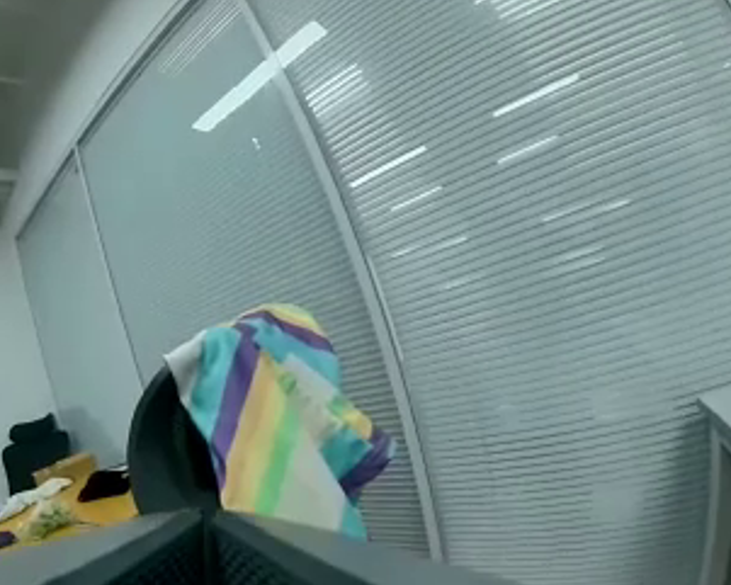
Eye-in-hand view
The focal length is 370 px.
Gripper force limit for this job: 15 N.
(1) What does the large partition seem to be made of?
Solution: Glass panels in a frame
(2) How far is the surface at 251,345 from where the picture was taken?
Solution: about 32.0 centimetres
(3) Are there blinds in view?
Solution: Yes, behind the glass
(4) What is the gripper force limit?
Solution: The gripper force limit is 15 N.
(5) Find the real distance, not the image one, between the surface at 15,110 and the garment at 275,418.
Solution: about 282.4 centimetres
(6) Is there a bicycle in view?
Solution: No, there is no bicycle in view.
